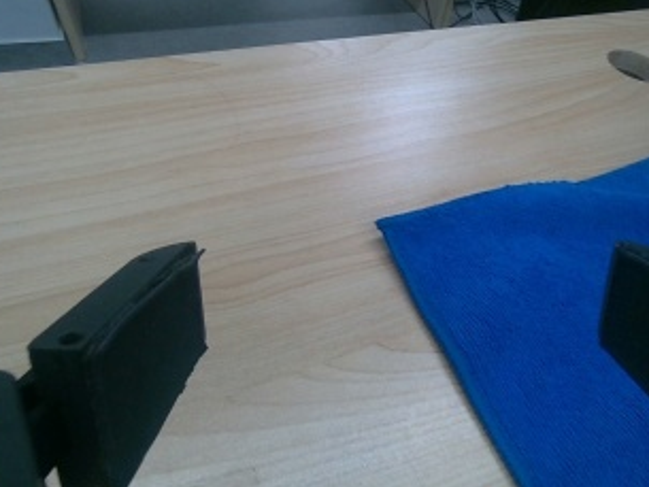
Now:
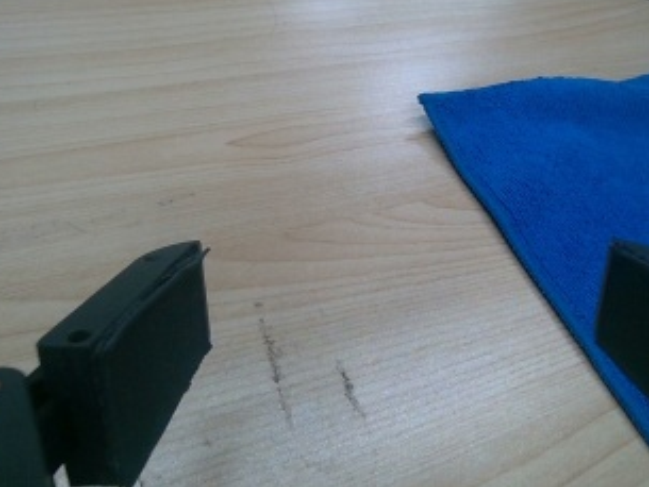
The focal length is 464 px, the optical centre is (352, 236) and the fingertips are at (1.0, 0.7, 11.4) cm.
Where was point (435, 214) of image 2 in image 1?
[389, 360]
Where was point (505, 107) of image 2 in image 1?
[469, 223]
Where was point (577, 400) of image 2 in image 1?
out of view
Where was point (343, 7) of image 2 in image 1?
[308, 108]
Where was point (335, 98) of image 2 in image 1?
[292, 222]
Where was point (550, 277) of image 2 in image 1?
[508, 436]
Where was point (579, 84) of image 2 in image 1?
[548, 191]
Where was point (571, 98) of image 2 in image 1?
[539, 209]
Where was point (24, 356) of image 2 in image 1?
out of view
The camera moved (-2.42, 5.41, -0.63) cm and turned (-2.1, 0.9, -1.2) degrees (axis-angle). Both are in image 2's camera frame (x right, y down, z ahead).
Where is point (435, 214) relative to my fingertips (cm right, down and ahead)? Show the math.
In image 1: (389, 360)
Lens distortion: small
Corrected for the turn = (389, 360) rotated by (2.1, -0.9, 1.2) degrees = (379, 342)
Shift in y = 342 − 214 = 128 px
Pixels from centre = 342 − 236 = 106 px
Depth = (focal length × move down − pixels from centre × move ahead) / shift = (464 × 5.41 − 106 × (-0.63)) / 128 = (2510.24 − (-66.78)) / 128 = 2577.02 / 128 = 20.1 cm
Right of the camera = (x − centre x) × depth / focal length = (435 − 352) × 20.1 / 464 = 3.6 cm
Down from the camera = (y − centre y) × depth / focal length = (214 − 236) × 20.1 / 464 = -1.0 cm
From the fingertips = (right, down, depth) − fingertips = (3.6, -1.0, 20.1) − (1.0, 0.7, 11.4) = (2.6, -1.7, 8.7) cm
Is that point where the fingertips would close? no
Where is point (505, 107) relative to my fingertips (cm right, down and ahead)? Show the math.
In image 1: (469, 223)
Lens distortion: small
Corrected for the turn = (469, 223) rotated by (2.1, -0.9, 1.2) degrees = (462, 208)
Shift in y = 208 − 107 = 101 px
Pixels from centre = 208 − 236 = -28 px
Depth = (focal length × move down − pixels from centre × move ahead) / shift = (464 × 5.41 − (-28) × (-0.63)) / 101 = (2510.24 − 17.64) / 101 = 2492.6 / 101 = 24.7 cm
Right of the camera = (x − centre x) × depth / focal length = (505 − 352) × 24.7 / 464 = 8.1 cm
Down from the camera = (y − centre y) × depth / focal length = (107 − 236) × 24.7 / 464 = -6.9 cm
From the fingertips = (right, down, depth) − fingertips = (8.1, -6.9, 24.7) − (1.0, 0.7, 11.4) = (7.1, -7.6, 13.3) cm
Is that point where the fingertips would close? no
